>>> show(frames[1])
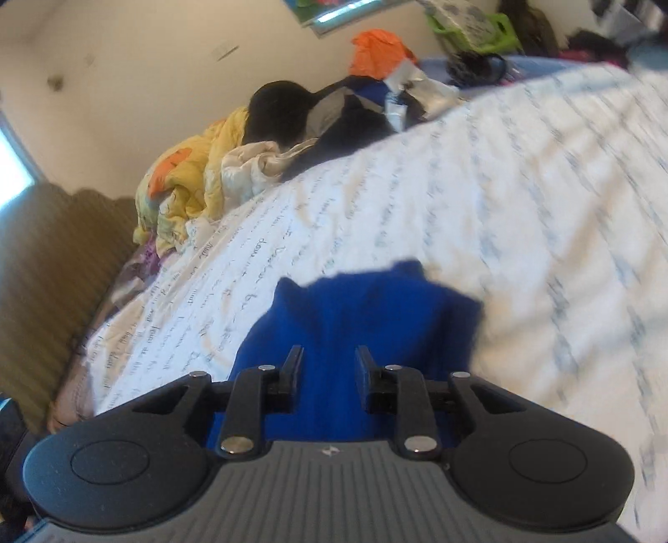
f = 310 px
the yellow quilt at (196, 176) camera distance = 93.1 cm
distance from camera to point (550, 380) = 16.7 cm
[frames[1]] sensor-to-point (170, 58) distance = 158.2 cm
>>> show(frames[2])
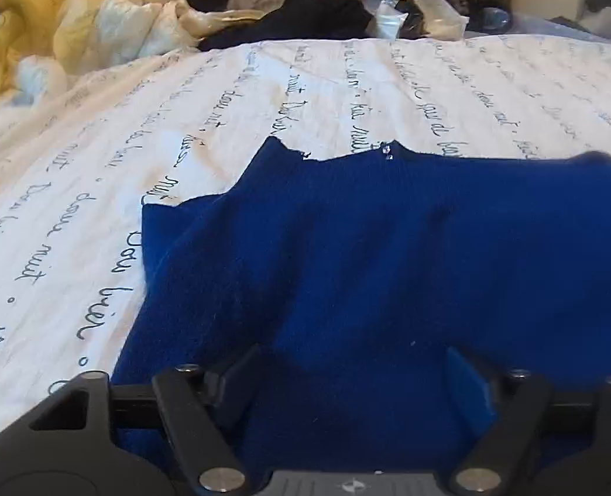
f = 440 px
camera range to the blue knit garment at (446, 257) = 19.1 cm
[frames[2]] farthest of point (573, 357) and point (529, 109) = Point (529, 109)
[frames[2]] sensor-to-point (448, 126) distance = 34.7 cm
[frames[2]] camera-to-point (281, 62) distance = 51.8 cm
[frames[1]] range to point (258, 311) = 42.3 cm
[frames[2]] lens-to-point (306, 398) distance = 14.1 cm
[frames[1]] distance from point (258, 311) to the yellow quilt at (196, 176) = 72.6 cm
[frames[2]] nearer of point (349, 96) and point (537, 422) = Point (537, 422)
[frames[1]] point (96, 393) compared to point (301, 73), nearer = Point (96, 393)
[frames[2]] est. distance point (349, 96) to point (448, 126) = 10.7 cm
